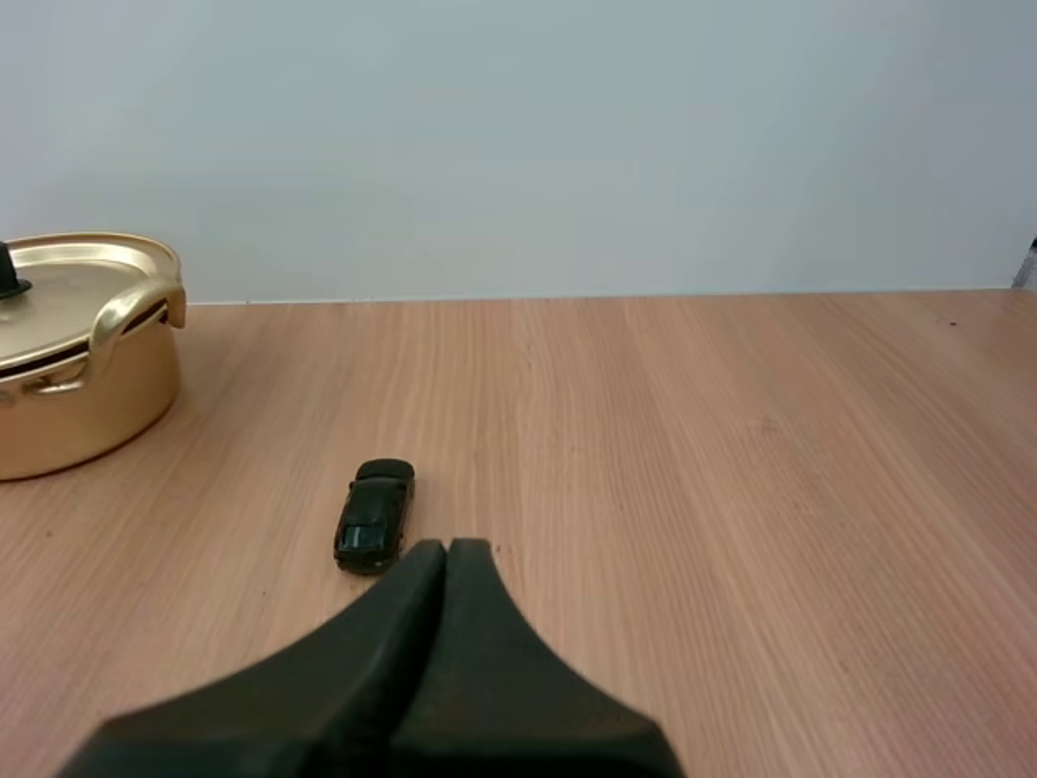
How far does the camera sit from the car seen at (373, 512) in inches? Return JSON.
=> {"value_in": 10.7}
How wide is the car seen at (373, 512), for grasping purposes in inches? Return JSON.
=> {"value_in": 1.1}
